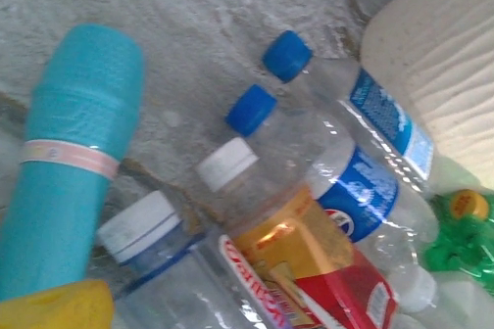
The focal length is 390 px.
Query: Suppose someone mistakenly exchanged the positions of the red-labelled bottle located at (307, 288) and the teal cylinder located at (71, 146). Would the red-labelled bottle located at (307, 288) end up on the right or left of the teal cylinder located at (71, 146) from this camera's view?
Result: left
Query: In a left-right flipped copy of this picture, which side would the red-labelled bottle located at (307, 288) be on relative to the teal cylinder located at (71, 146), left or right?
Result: left
